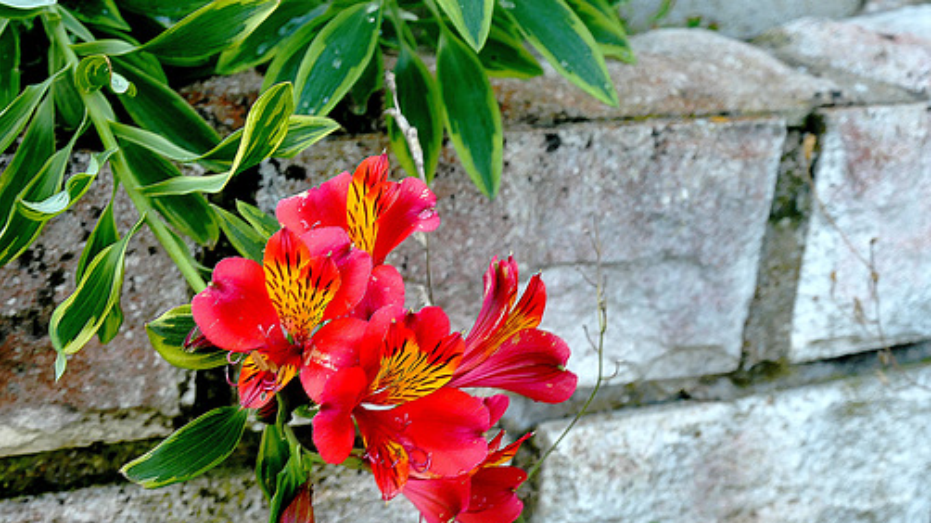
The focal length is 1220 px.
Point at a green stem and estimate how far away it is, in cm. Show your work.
Position in the image: (123, 167)
Edges: (49, 19), (193, 290)
Size in the image = √((193 − 49)² + (290 − 19)²) = 307 px
Physical size ≈ 11.7 cm
Depth = focal length × physical size ÷ size in the image = 1220 × 11.7 ÷ 307 = 46.5 cm
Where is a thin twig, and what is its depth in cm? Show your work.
Position in the image: (418, 171)
Edges: (394, 73), (434, 299)
Size in the image = √((434 − 394)² + (299 − 73)²) = 230 px
Physical size ≈ 9.1 cm
Depth = focal length × physical size ÷ size in the image = 1220 × 9.1 ÷ 230 = 48.3 cm
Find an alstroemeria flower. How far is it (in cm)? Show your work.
Position in the image: (397, 399)
Edges: (319, 338), (471, 470)
Size in the image = √((471 − 319)² + (470 − 338)²) = 201 px
Physical size ≈ 6.4 cm
Depth = focal length × physical size ÷ size in the image = 1220 × 6.4 ÷ 201 = 38.8 cm
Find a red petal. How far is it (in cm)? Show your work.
Position in the image: (523, 368)
Edges: (453, 375), (575, 375)
Size in the image = 575 − 453 = 122 px
Physical size ≈ 4.2 cm
Depth = focal length × physical size ÷ size in the image = 1220 × 4.2 ÷ 122 = 42.0 cm
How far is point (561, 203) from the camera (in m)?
0.61
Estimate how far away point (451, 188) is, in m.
0.59
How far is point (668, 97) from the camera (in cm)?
63.0
